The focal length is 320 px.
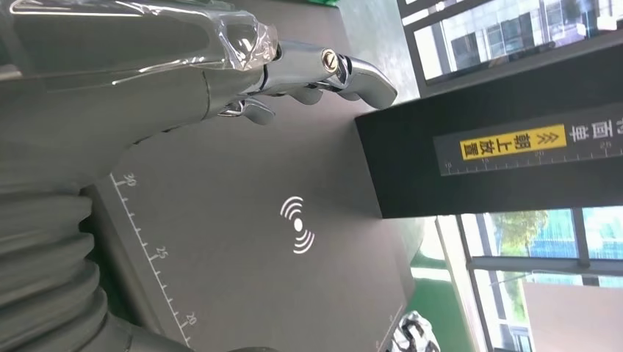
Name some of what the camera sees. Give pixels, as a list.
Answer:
- plate (242,221)

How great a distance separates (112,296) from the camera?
16.9 cm
